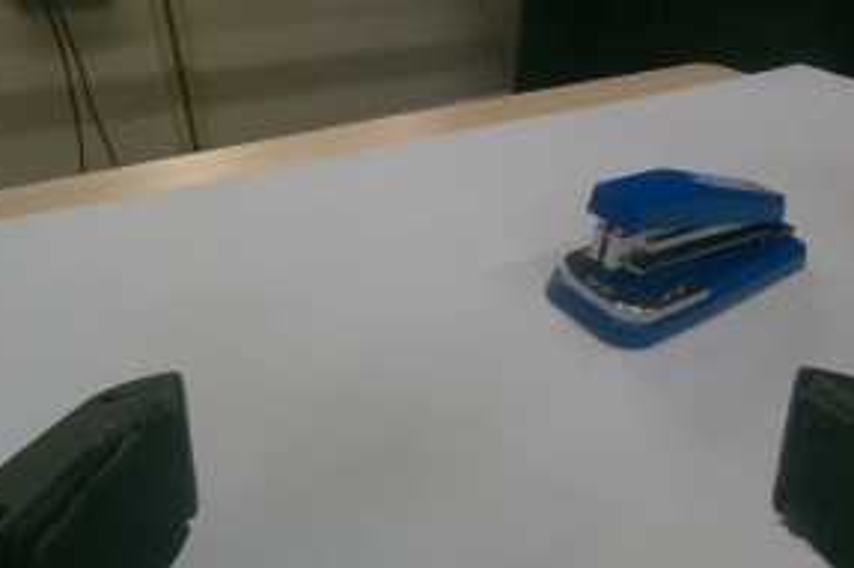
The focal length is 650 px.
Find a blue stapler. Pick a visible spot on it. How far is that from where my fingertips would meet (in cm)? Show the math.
Where the fingertips would meet: at (478, 394), depth ~ 11.2 cm
Blue stapler: at (694, 245), depth ~ 28.1 cm
Ahead = object depth - fingertip depth = 28.1 - 11.2 = 16.9 cm
Right of the fingertips ~ 11.1 cm
Down from the fingertips ~ -5.5 cm
Straight-line distance = sqrt(ahead**2 + right**2 + down**2) = sqrt(16.9**2 + 11.1**2 + (-5.5)**2) = 21.0 cm
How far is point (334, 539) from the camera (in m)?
0.191
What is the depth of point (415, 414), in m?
0.233
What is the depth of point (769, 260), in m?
0.303
